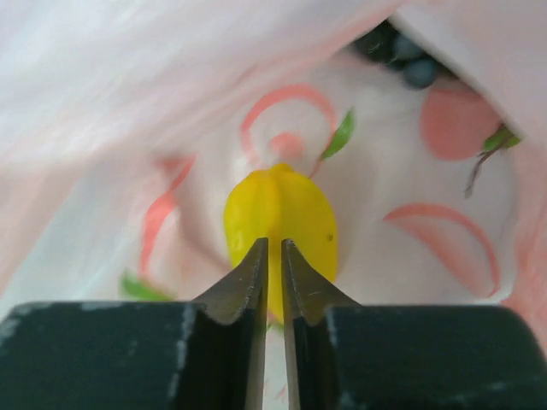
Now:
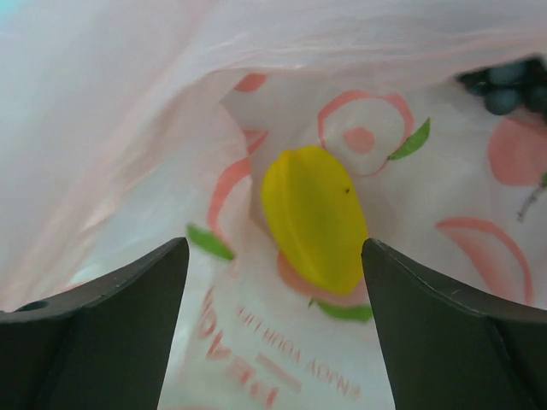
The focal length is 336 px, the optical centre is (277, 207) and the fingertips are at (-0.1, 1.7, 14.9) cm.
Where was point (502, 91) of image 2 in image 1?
[416, 64]
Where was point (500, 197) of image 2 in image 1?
[444, 176]
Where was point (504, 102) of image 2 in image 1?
[421, 75]
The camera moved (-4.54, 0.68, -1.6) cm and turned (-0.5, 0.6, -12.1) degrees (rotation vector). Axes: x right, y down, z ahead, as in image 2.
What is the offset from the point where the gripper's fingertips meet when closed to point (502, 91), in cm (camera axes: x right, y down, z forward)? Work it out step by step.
Same point in image 1: (416, 64)
Lens distortion: small
With the camera's turn undone = (416, 64) rotated by (0.5, -0.6, 12.1) degrees = (439, 93)
Disparity in x = 439 - 502 = -63 px
Pixels from centre = 439 - 277 = 162 px
Depth = (focal length · move right - pixels from centre · move ahead) / disparity = (336 · (-4.54) - 162 · (-1.6)) / (-63) = (-1525.44 - (-259.2)) / (-63) = -1266.24 / (-63) = 20.1 cm
Right of the camera ≈ 13.7 cm
Down from the camera ≈ -7.1 cm
Offset = (right, down, depth) - fingertips = (13.7, -7.1, 20.1) - (-0.1, 1.7, 14.9) = (13.8, -8.8, 5.2) cm
Between the fingers? no
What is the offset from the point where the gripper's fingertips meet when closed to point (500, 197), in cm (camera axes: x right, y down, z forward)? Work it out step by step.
Same point in image 1: (444, 176)
Lens distortion: small
With the camera's turn undone = (444, 176) rotated by (0.5, -0.6, 12.1) degrees = (443, 208)
Disparity in x = 443 - 500 = -57 px
Pixels from centre = 443 - 277 = 166 px
Depth = (focal length · move right - pixels from centre · move ahead) / disparity = (336 · (-4.54) - 166 · (-1.6)) / (-57) = (-1525.44 - (-265.6)) / (-57) = -1259.84 / (-57) = 22.1 cm
Right of the camera ≈ 14.9 cm
Down from the camera ≈ -0.6 cm
Offset = (right, down, depth) - fingertips = (14.9, -0.6, 22.1) - (-0.1, 1.7, 14.9) = (15.0, -2.3, 7.2) cm
Between the fingers? no
